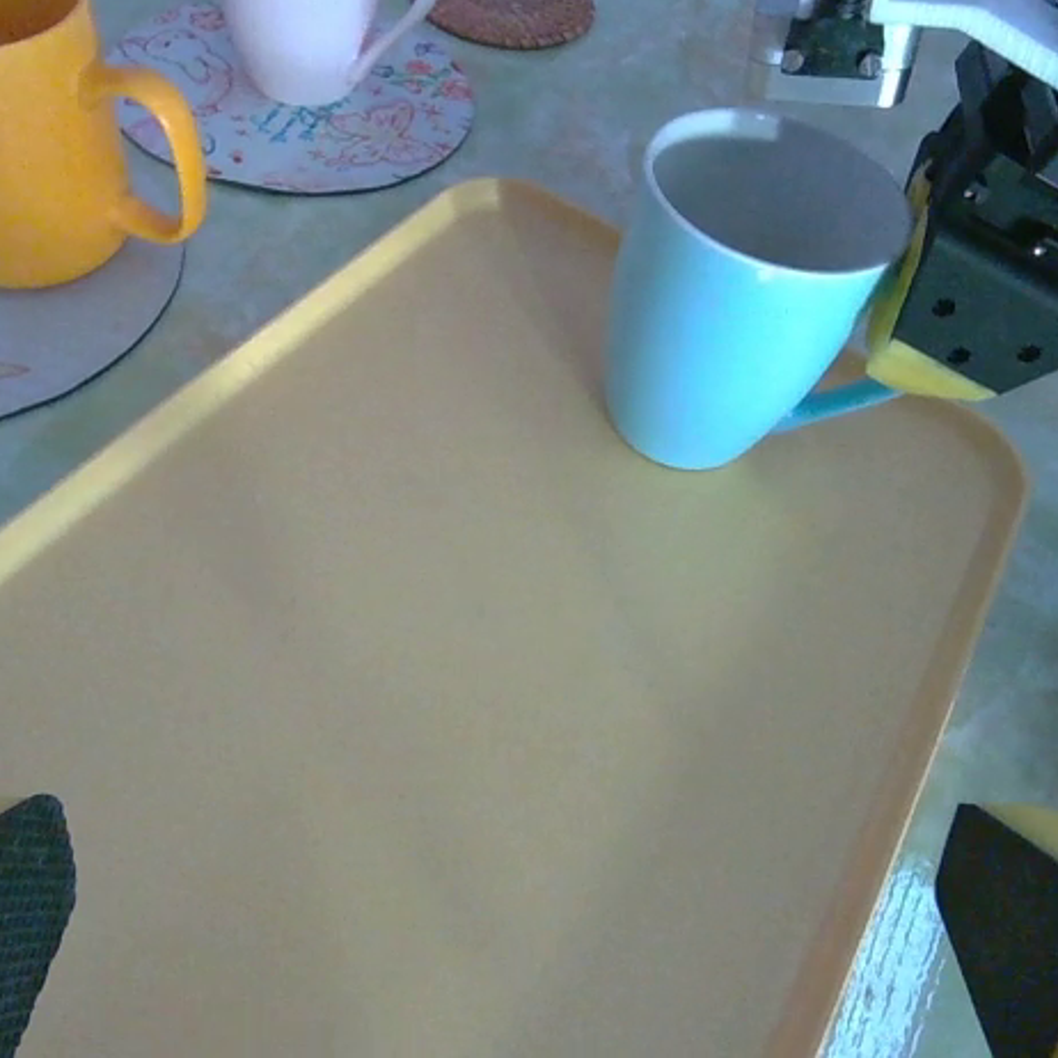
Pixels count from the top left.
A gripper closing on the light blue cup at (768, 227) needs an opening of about 7.6 cm.
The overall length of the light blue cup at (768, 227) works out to 11.0 cm.
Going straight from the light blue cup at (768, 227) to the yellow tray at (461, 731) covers 19.5 cm.
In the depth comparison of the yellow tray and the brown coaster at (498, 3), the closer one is the yellow tray.
